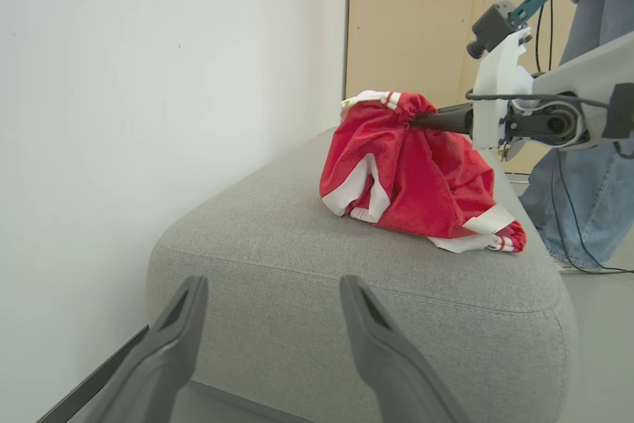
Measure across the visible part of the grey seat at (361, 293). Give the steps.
Physical span ≈ 55.7 cm
Edge pixels: (171, 226), (574, 369)
Span in pixels = √((574 - 171)² + (369 - 226)²) = 428 px
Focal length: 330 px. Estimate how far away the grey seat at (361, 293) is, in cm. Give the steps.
Distance from the camera = focal length × physical span / span in pixels = 330 × 55.7 / 428 = 42.9 cm
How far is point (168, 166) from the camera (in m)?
0.775
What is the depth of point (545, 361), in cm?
34.1
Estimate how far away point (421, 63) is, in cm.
187.6
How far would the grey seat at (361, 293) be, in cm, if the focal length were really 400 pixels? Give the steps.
Distance from the camera = focal length × physical span / span in pixels = 400 × 55.7 / 428 = 52.1 cm
